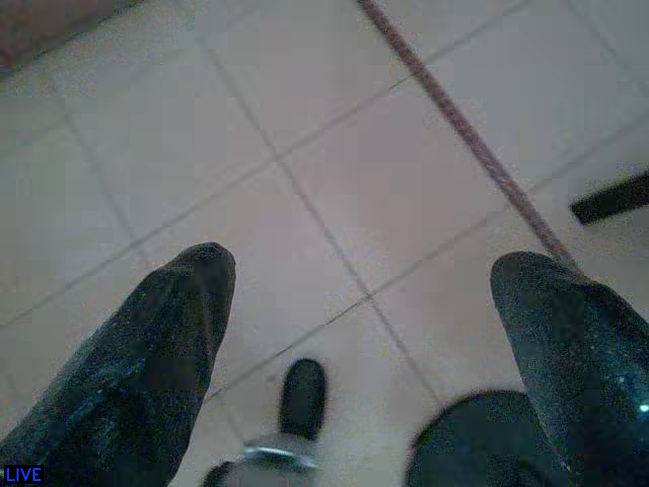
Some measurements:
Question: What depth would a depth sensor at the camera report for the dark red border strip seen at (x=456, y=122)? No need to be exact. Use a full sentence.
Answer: Along the camera's viewing axis, the dark red border strip seen at (x=456, y=122) is 730 mm out.

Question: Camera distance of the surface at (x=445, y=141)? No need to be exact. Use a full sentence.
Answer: The surface at (x=445, y=141) sits 718 mm from the camera.

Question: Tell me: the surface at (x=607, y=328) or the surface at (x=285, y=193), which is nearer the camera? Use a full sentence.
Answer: Between the surface at (x=607, y=328) and the surface at (x=285, y=193), the one more in the foreground is the surface at (x=607, y=328).

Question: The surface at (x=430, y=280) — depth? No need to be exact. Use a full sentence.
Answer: From the viewpoint of this photo, the surface at (x=430, y=280) is 674 mm away.

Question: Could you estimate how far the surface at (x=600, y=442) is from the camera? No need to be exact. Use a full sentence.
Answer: Measured from the camera, the surface at (x=600, y=442) is 63 mm away.

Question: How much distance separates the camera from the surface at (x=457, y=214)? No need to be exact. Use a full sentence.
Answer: The surface at (x=457, y=214) has a depth from the camera of 693 mm.

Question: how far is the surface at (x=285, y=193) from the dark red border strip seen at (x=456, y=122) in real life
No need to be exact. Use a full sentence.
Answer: distance from the dark red border strip seen at (x=456, y=122) to the surface at (x=285, y=193) is roughly 334 mm

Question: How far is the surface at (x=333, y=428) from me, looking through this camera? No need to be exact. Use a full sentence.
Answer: The camera sees the surface at (x=333, y=428) at a depth of 635 mm.

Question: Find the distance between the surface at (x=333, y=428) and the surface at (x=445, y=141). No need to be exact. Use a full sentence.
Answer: A string stretched from the surface at (x=333, y=428) to the surface at (x=445, y=141) would measure 519 mm.

